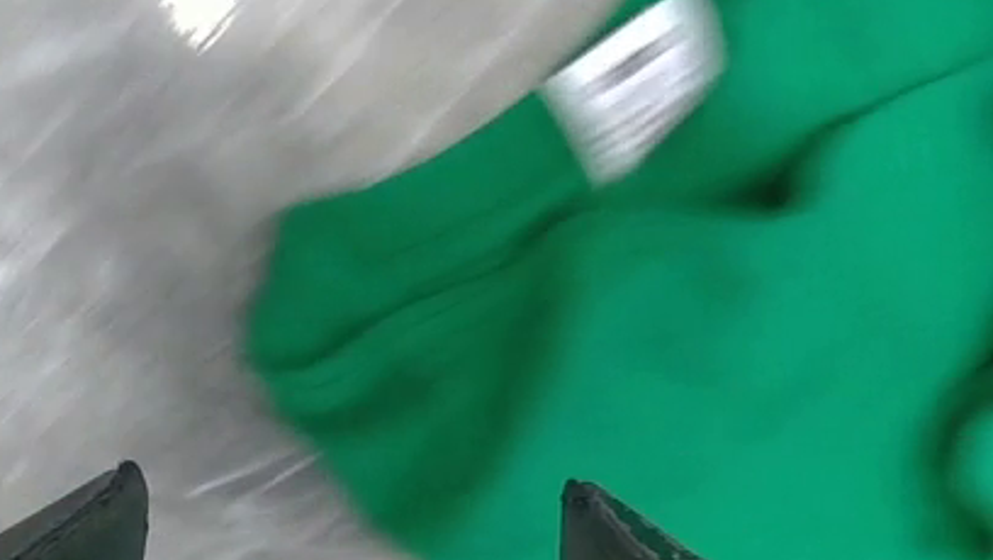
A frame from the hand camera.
Prompt: If a grasp were aimed at the exact centre of this view, on which side of the gripper would the green t-shirt at 855,339 be, left or right?
Response: right

Prompt: If something struck the green t-shirt at 855,339 on its left as seen in the photo, would the green t-shirt at 855,339 move toward the edge or the middle of the frame?
Response: the edge

